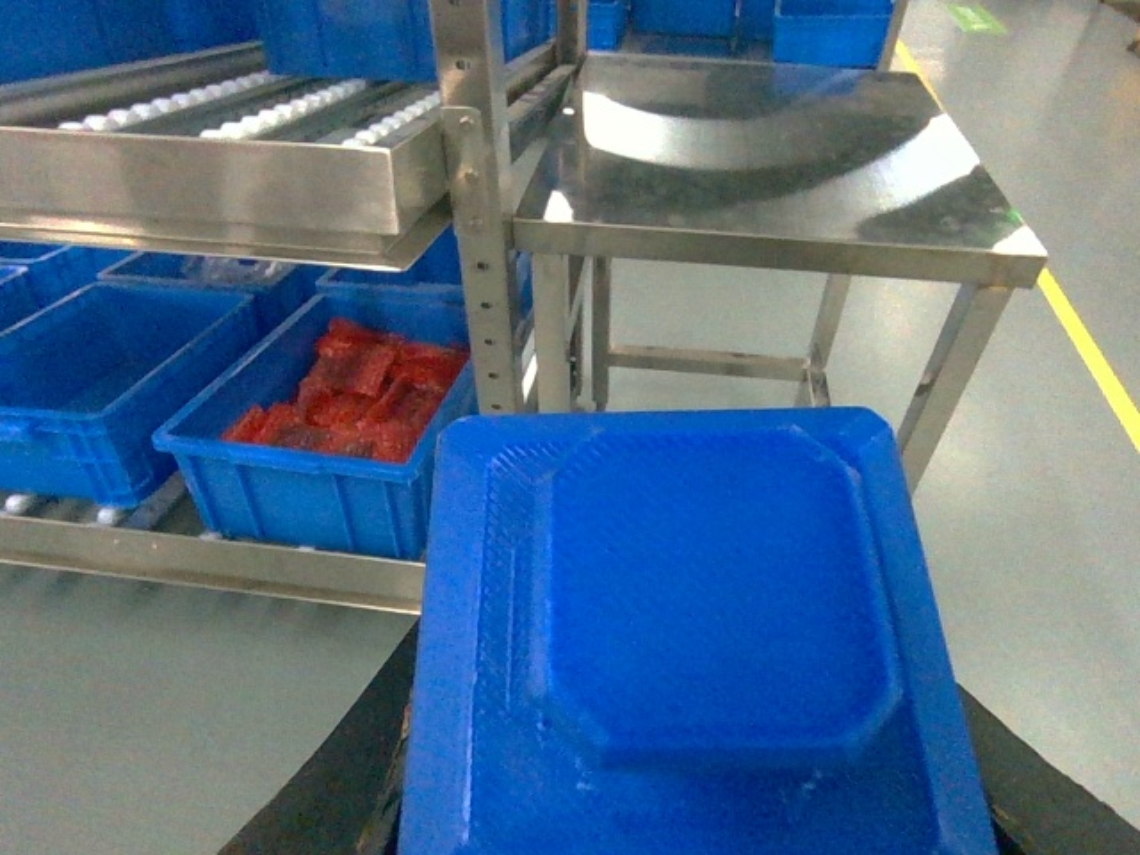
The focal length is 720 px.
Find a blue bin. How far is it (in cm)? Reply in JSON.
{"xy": [683, 649], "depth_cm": 6.2}
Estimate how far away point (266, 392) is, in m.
1.115
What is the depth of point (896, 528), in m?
0.066
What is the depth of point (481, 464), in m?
0.068
